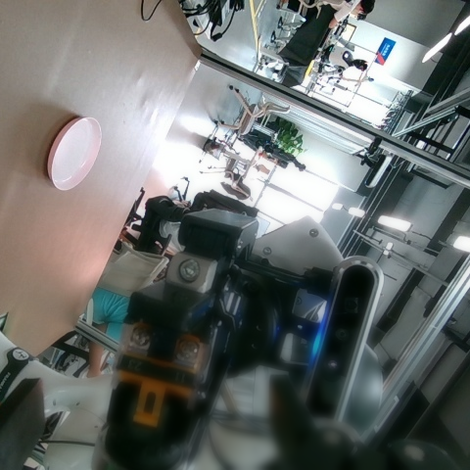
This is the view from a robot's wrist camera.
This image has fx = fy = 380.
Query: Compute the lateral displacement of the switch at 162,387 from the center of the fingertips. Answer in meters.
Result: Right 0.001 m
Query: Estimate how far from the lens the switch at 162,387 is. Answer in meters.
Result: 0.166 m
